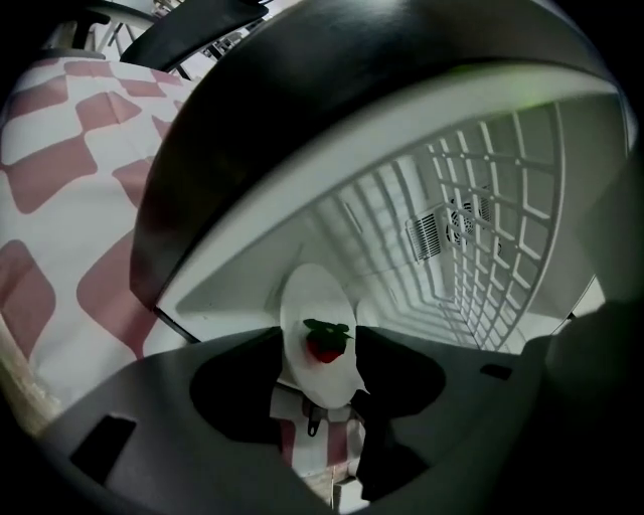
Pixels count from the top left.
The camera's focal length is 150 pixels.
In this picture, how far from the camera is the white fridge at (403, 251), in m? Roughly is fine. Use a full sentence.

The camera sees the white fridge at (403, 251) at a depth of 0.25 m.

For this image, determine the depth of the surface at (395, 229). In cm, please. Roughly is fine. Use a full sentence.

From the lens, the surface at (395, 229) is about 23 cm away.

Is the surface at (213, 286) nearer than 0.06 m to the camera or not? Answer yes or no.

no

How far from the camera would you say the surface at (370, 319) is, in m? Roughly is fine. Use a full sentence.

The estimated depth of the surface at (370, 319) from the camera is 0.29 m.

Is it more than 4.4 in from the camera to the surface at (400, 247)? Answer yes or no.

yes

